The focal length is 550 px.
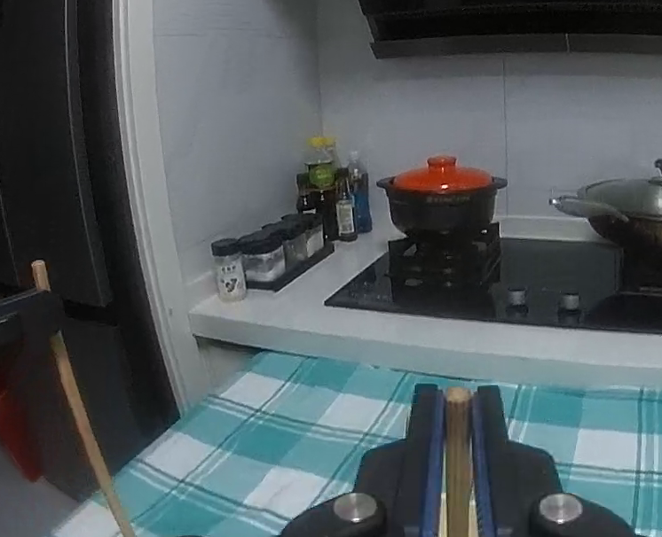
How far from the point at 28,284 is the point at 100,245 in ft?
1.32

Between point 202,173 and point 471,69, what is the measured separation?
642mm

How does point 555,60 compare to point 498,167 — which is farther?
point 498,167

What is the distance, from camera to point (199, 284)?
1024mm

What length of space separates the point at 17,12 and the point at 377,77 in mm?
889

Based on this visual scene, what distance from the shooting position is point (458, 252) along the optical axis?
1.00 meters

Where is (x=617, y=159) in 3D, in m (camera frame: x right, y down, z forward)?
(0.623, -0.245, 1.066)

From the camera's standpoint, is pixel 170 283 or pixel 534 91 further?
pixel 534 91

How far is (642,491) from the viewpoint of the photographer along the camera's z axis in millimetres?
486

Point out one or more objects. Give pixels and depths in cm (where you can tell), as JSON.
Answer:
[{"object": "teal checked cloth", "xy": [639, 467], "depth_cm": 52.2}, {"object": "black hob", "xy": [550, 290]}, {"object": "orange-lidded pot", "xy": [444, 197], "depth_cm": 94.1}, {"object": "lidded wok", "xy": [657, 210], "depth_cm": 73.9}]

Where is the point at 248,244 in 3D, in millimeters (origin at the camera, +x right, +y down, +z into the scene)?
(-160, -45, 1037)

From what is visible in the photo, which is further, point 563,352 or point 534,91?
point 534,91

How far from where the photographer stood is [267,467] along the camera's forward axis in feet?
2.11

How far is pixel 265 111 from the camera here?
1165 millimetres

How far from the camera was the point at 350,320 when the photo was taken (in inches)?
35.15

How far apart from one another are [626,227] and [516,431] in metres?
0.38

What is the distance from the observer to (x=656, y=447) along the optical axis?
21.46 inches

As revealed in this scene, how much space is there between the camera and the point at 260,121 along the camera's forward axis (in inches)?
45.47
